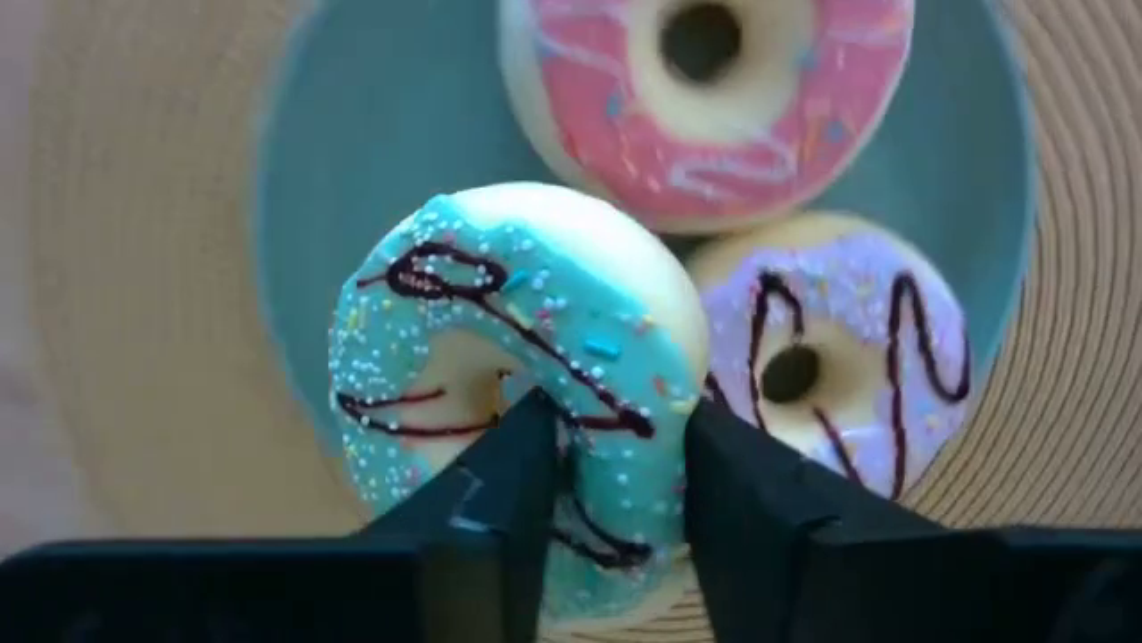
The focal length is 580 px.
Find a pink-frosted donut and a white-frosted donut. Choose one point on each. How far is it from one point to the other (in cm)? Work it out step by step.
Pink-frosted donut: at (705, 90), depth ≈ 12.2 cm
White-frosted donut: at (830, 349), depth ≈ 13.6 cm
Gap across the image ≈ 6.4 cm
Depth gap = 13.6 - 12.2 = 1.4 cm
Straight-line distance = √(gap across the image² + depth gap²) = √(6.4² + 1.4²) = 6.6 cm
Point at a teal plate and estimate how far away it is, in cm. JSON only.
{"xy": [323, 179], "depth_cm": 14.6}
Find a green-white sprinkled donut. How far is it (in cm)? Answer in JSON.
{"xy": [520, 340], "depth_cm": 9.4}
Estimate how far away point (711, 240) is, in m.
0.132
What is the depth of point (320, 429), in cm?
17.2
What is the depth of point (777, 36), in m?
0.116
